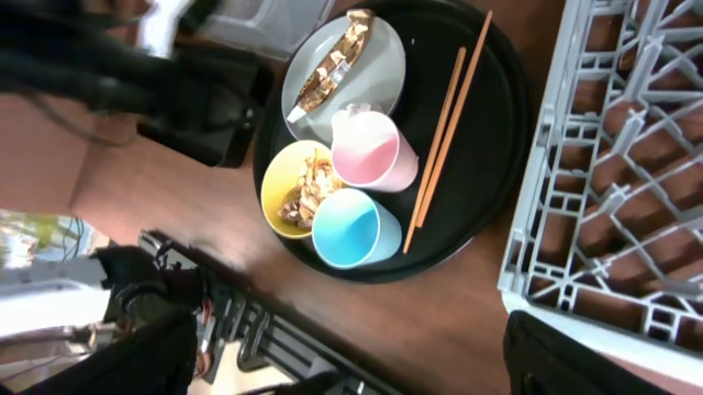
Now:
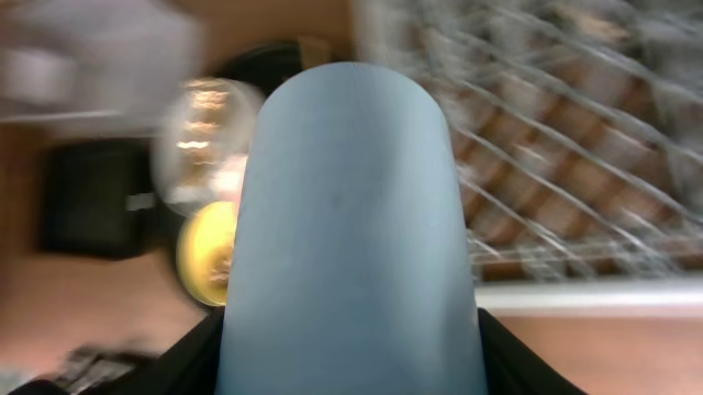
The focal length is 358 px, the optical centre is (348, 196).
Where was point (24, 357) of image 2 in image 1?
[108, 218]
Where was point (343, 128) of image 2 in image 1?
out of view
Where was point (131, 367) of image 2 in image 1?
[194, 264]
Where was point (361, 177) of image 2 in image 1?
out of view
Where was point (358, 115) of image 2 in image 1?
out of view
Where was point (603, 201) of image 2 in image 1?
out of view
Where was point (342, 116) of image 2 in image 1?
out of view
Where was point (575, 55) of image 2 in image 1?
out of view
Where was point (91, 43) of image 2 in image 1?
out of view
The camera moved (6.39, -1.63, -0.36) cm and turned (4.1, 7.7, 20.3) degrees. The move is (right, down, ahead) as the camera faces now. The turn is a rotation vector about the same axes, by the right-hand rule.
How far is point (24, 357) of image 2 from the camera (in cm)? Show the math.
Match in image 1: (108, 218)
Lens distortion: small
Corrected for the turn = (108, 218) rotated by (-4.1, -7.7, -20.3) degrees = (58, 349)
Parallax in x = 58 − 24 = 34 px
Pixels from centre = 58 − 348 = -290 px
Depth = (focal length × move right − pixels from centre × move ahead) / parallax = (358 × 6.39 − (-290) × (-0.36)) / 34 = (2287.62 − 104.4) / 34 = 2183.22 / 34 = 64.2 cm
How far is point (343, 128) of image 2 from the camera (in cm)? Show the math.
Match in image 1: out of view, so can't triangulate
Depth by eye ≈ 8.1 cm
